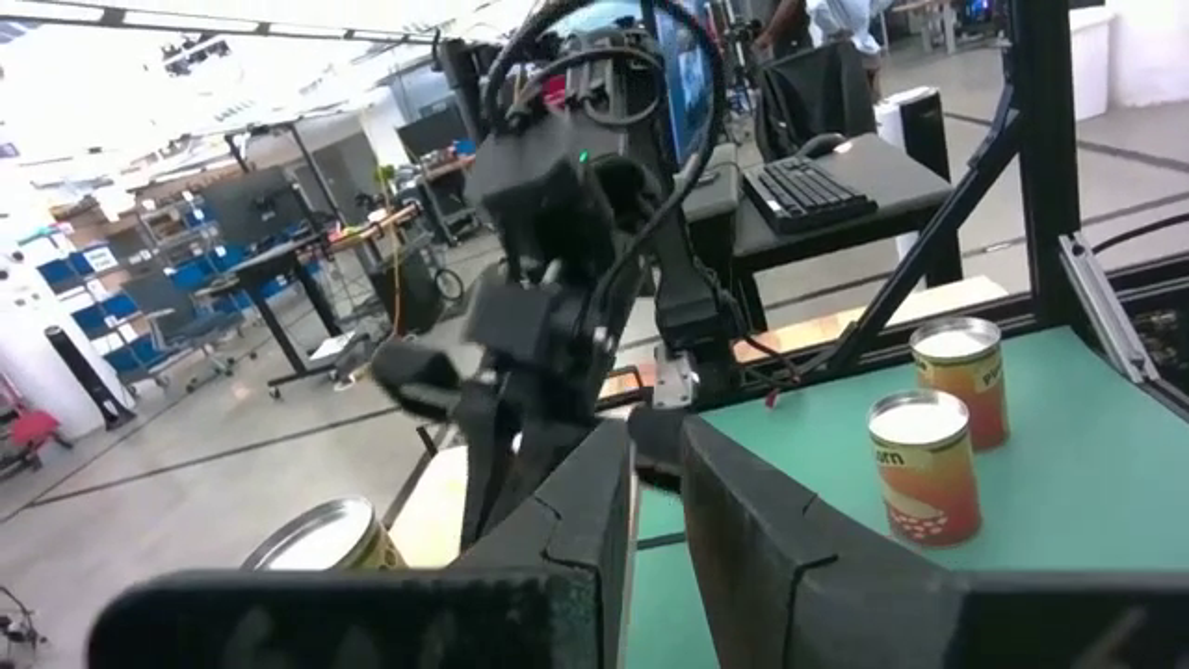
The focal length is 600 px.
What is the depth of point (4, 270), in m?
4.540
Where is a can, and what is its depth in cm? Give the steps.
Pixel: (918, 420)
Opposite edges: (913, 390), (935, 545)
Apparent size = √((935 − 913)² + (545 − 390)²) = 157 px
Actual size ≈ 11.5 cm
Distance = focal length × actual size ÷ apparent size = 600 × 11.5 ÷ 157 = 43.9 cm
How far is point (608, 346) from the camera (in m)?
0.329
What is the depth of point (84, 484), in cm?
402.5
